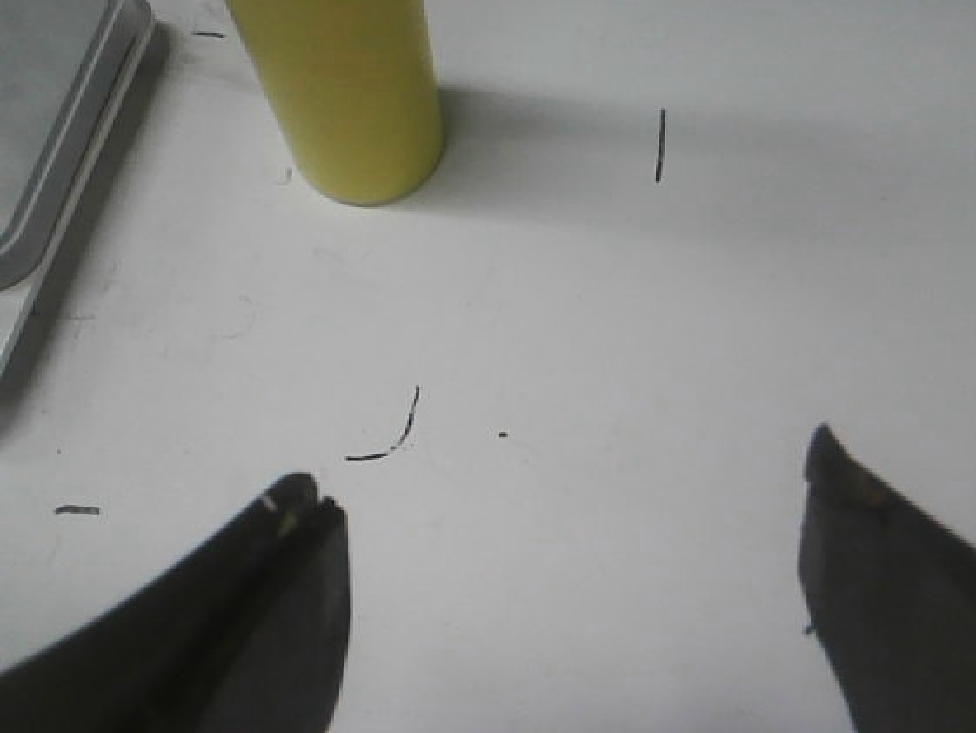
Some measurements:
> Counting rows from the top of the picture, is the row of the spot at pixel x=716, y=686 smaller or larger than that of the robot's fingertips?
larger
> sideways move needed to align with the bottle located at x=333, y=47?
7.3cm left
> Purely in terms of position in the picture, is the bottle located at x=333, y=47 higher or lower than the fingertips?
higher
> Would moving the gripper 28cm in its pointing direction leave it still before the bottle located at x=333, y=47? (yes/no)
no
